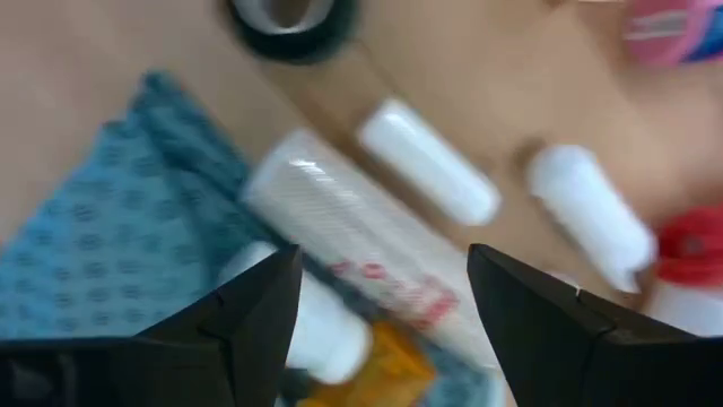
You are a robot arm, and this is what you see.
Query: Give the straight-line distance between the white tube at pixel (351,244) and the tool tip. Use m. No need to be exact. Tell me briefly.
Result: The distance from the fingertips to the white tube at pixel (351,244) is 0.06 m.
